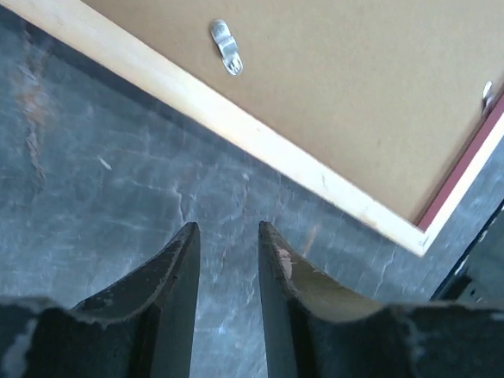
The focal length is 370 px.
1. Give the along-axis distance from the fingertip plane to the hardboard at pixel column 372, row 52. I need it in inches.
4
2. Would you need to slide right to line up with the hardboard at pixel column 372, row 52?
Yep.
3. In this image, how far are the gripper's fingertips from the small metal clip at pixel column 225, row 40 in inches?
3
